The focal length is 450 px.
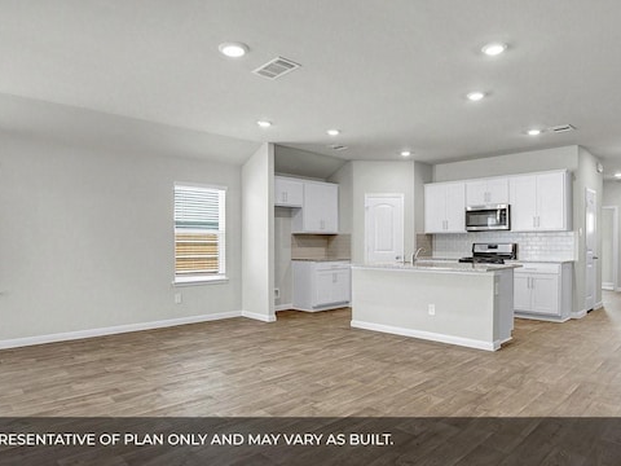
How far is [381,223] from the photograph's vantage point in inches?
316

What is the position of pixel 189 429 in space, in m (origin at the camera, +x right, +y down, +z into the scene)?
(-0.78, 1.26, 2.87)

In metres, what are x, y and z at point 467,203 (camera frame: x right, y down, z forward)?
(2.68, -0.50, 7.73)

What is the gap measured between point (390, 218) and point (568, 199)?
9.00 feet

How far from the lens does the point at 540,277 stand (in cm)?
677

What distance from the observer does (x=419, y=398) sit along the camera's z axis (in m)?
3.43

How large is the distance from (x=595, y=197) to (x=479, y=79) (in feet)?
16.4

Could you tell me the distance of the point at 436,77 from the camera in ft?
13.0

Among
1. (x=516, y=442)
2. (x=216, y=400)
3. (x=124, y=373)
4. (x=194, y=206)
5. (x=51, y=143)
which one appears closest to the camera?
(x=516, y=442)

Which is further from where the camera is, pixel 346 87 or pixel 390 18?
pixel 346 87

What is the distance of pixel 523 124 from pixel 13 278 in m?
6.27

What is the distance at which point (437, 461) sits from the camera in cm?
247

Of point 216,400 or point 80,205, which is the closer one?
point 216,400

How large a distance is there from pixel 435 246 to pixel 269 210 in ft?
11.7

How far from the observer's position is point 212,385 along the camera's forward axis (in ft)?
12.2

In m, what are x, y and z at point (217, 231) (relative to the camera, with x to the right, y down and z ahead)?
(-1.43, -0.03, 6.89)

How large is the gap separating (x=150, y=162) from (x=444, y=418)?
487 centimetres

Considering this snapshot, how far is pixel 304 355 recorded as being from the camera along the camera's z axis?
15.3 feet

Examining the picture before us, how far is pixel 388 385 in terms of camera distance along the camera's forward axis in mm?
3727

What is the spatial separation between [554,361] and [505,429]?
1.96 metres

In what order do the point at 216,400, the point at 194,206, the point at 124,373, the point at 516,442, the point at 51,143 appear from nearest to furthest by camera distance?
the point at 516,442, the point at 216,400, the point at 124,373, the point at 51,143, the point at 194,206

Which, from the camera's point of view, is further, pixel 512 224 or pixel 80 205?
pixel 512 224

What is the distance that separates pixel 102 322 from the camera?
223 inches
